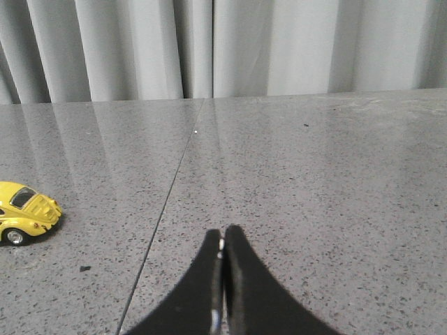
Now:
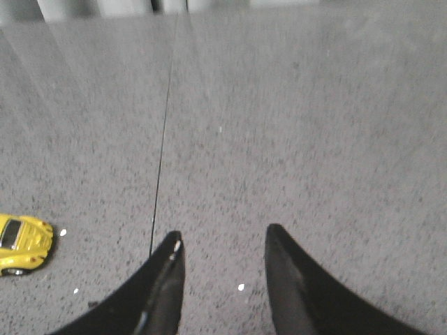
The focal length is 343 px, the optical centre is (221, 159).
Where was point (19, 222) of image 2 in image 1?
[33, 192]
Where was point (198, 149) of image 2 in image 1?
[212, 170]
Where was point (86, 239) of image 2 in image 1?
[91, 223]
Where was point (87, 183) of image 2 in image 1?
[103, 187]
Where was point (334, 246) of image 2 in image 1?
[348, 235]
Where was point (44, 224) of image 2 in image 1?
[55, 203]
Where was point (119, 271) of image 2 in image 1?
[119, 246]
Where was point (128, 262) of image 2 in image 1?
[130, 239]
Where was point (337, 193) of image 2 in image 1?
[349, 199]
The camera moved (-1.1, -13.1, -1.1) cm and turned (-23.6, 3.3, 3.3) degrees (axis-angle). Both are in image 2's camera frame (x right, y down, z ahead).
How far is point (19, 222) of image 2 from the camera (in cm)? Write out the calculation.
Same point in image 1: (33, 192)
Lens distortion: small
Corrected for the turn = (33, 192) rotated by (23.6, -3.3, -3.3) degrees = (-4, 58)
Shift in y = 58 - 222 = -164 px
Pixels from centre = 58 - 159 = -101 px
Depth = (focal length * move down - pixels from centre * move ahead) / shift = (343 * (-13.1) - (-101) * (-1.1)) / (-164) = (-4493.3 - 111.1) / (-164) = -4604.4 / (-164) = 28.1 cm
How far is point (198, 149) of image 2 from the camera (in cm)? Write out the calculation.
Same point in image 1: (212, 170)
Lens distortion: small
Corrected for the turn = (212, 170) rotated by (23.6, -3.3, -3.3) degrees = (187, 23)
Shift in y = 23 - 149 = -126 px
Pixels from centre = 23 - 159 = -136 px
Depth = (focal length * move down - pixels from centre * move ahead) / shift = (343 * (-13.1) - (-136) * (-1.1)) / (-126) = (-4493.3 - 149.6) / (-126) = -4642.9 / (-126) = 36.8 cm
